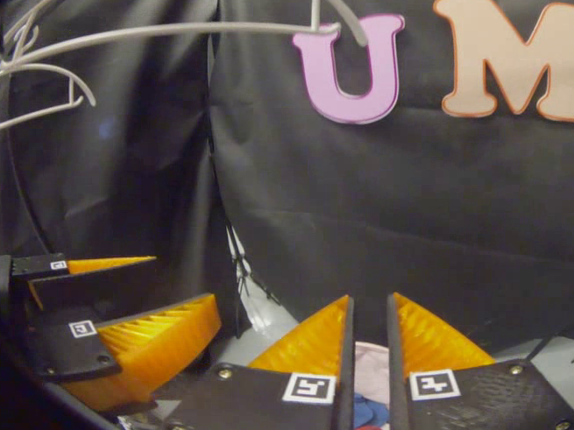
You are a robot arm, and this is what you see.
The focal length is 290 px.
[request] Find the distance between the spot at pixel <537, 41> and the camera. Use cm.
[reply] ~25.5 cm
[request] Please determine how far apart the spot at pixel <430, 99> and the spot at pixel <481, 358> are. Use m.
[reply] ~0.550 m
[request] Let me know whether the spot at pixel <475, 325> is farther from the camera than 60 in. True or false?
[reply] False
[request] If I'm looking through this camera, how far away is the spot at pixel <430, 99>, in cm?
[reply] ~45.5 cm
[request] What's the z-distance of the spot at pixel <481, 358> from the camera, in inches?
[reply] ~2.4 in
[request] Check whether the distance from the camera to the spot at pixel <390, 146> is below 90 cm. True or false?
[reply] True
